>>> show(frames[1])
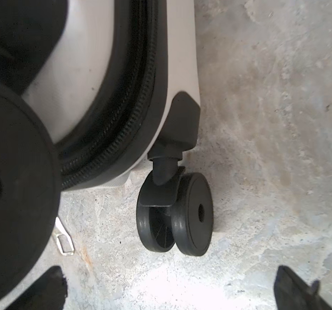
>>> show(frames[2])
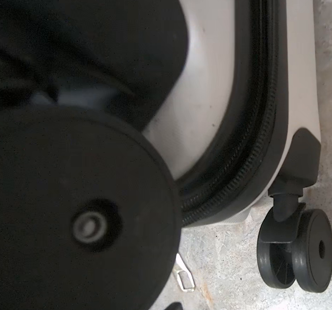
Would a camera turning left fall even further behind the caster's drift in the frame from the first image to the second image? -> yes
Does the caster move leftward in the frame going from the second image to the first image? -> yes
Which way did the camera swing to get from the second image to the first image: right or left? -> right
